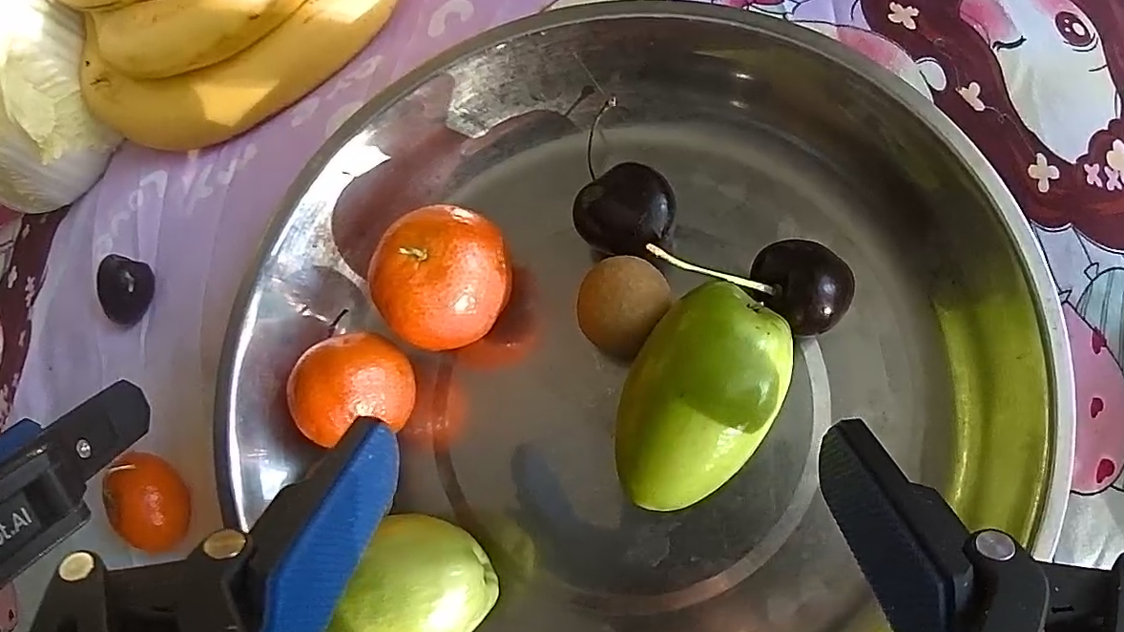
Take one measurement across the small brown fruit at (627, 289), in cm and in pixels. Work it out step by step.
Physical size ≈ 2.6 cm
Edges: (590, 343), (647, 261)
Size in pixels = sqrt((647 - 590)^2 + (343 - 261)^2) = 100 px
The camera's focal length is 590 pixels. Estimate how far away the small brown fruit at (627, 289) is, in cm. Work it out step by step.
Distance from the camera = focal length * physical size / size in pixels = 590 * 2.6 / 100 = 15.3 cm
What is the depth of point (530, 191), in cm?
18.7
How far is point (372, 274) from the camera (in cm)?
15.1
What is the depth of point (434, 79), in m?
0.171
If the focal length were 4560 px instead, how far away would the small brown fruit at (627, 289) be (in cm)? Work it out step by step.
Distance from the camera = focal length * physical size / size in pixels = 4560 * 2.6 / 100 = 118.6 cm
